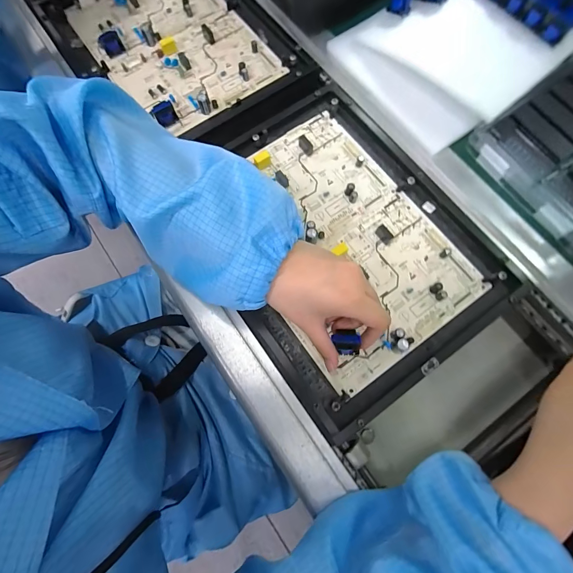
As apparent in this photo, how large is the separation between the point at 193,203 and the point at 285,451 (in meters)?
0.231

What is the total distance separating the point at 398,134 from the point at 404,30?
0.124m

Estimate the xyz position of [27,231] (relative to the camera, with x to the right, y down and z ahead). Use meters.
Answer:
(-0.189, -0.040, 0.232)

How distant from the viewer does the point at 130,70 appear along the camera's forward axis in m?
0.431

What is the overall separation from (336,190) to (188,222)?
197 millimetres

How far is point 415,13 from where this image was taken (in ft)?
1.253

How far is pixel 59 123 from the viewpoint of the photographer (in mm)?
237

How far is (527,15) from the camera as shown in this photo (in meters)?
0.343

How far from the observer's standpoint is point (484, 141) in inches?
13.66

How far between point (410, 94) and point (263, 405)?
1.293 feet

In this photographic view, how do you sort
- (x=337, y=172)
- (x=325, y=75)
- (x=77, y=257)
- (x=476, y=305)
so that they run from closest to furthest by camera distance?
(x=476, y=305) → (x=337, y=172) → (x=325, y=75) → (x=77, y=257)

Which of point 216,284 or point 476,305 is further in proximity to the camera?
point 476,305

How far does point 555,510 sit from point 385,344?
0.163 metres

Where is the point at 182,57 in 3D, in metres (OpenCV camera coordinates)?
(-0.140, -0.308, 0.426)

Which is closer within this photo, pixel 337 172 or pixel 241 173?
pixel 241 173

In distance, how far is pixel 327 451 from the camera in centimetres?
29.7

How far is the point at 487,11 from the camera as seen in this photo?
14.02 inches

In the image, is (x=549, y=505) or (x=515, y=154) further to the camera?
(x=515, y=154)

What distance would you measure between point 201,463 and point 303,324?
0.855 feet

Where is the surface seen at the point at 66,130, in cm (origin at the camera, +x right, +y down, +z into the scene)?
(-16.4, -11.7, 23.6)

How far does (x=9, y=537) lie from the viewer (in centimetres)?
15.3

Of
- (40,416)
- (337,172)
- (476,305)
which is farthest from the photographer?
(337,172)

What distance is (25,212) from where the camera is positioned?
0.235m
